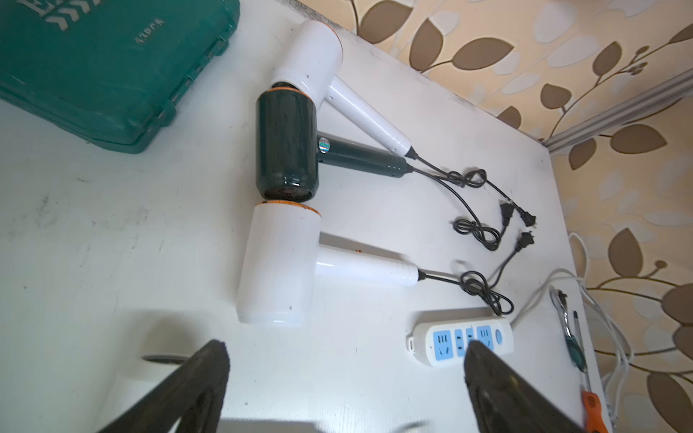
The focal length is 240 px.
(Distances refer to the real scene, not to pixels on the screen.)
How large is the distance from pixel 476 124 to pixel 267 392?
62.9 cm

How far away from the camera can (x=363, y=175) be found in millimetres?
383

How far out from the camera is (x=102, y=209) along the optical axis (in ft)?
0.77

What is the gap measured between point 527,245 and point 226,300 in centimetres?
58.5

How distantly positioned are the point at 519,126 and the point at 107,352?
35.72 inches

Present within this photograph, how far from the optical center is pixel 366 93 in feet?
1.43

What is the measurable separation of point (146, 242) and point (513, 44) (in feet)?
2.26

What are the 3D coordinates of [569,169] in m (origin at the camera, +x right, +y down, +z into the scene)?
(0.662, -0.128, 0.713)

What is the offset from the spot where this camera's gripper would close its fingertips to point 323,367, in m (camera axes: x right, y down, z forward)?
(-0.026, 0.117, 0.189)

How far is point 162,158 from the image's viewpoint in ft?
0.88

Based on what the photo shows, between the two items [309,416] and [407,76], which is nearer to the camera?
[309,416]

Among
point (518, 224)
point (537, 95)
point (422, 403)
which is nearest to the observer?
point (422, 403)

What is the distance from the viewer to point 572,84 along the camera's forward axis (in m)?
0.56

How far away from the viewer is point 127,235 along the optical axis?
9.33 inches

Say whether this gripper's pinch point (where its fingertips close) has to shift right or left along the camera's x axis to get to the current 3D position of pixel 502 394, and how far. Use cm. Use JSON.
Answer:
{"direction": "right", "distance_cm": 4.7}

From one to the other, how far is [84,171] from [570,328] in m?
0.84

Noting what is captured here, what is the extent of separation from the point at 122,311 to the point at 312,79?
0.989 feet

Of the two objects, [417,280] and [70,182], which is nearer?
[70,182]

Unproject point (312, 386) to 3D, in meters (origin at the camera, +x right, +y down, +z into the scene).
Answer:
(-0.038, 0.182, 0.274)

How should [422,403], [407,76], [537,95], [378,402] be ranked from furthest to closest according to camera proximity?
[537,95] > [407,76] > [422,403] > [378,402]

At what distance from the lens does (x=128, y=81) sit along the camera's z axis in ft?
0.73

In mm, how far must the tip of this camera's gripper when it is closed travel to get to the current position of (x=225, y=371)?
48

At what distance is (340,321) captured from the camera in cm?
30.8

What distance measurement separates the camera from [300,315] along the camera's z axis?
0.750 ft

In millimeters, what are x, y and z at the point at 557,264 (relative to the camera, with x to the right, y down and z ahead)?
(504, 109, 574)

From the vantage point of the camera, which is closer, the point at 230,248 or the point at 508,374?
the point at 508,374

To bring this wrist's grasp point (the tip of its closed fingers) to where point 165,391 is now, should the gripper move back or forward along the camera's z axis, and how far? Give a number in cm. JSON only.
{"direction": "back", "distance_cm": 2.7}
